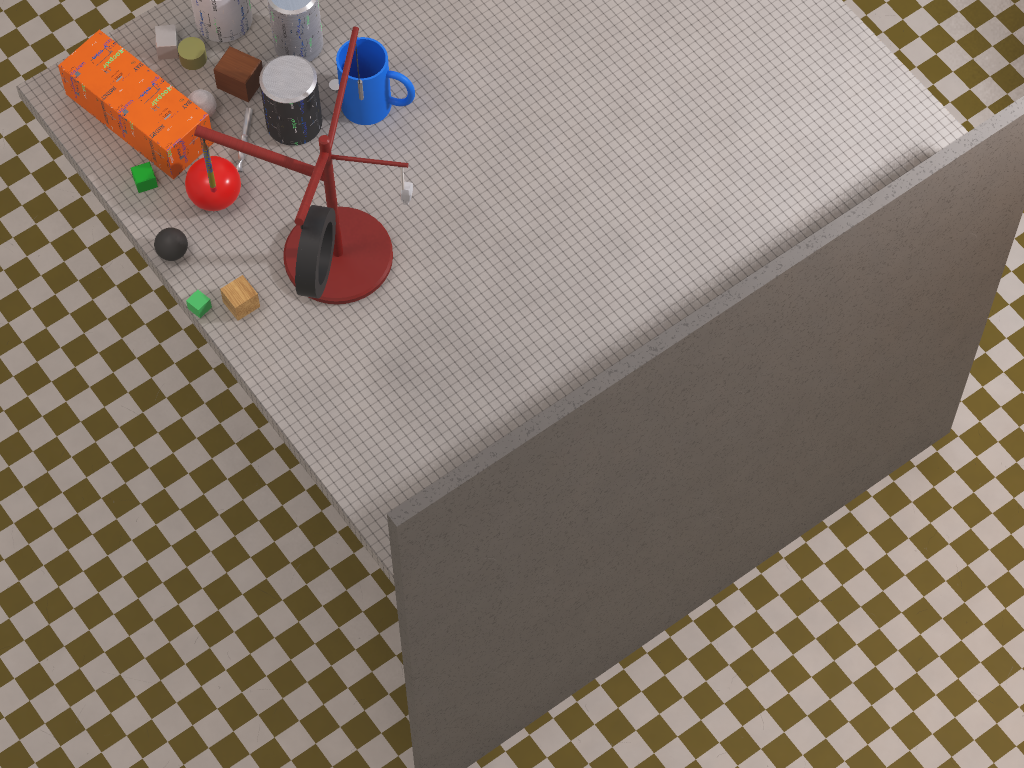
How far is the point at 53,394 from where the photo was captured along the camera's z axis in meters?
4.084

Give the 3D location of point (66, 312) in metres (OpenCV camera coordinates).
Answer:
(-0.707, -0.113, 4.151)

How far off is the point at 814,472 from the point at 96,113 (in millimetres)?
1142

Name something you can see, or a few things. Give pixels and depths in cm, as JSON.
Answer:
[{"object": "can", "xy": [291, 100], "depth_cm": 333.9}, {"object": "ball", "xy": [171, 244], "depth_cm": 332.2}]

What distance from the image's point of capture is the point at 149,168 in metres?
3.389

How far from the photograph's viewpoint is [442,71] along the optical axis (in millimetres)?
3488

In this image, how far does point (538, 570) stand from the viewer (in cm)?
334.2

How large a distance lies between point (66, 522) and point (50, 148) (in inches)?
26.61

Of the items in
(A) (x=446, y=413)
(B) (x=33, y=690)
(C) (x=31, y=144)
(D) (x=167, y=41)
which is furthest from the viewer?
(C) (x=31, y=144)

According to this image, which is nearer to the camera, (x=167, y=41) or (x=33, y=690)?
(x=167, y=41)

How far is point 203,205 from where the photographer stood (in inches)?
132.03

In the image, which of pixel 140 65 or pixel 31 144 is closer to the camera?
pixel 140 65

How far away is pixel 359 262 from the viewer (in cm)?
333.9

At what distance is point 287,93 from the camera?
3.342 m

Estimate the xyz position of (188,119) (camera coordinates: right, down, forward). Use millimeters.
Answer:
(-417, -341, 3373)

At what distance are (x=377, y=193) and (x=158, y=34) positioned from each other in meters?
0.375

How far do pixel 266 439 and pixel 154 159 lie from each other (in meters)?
0.749

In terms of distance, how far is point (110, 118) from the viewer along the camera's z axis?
3.415 meters
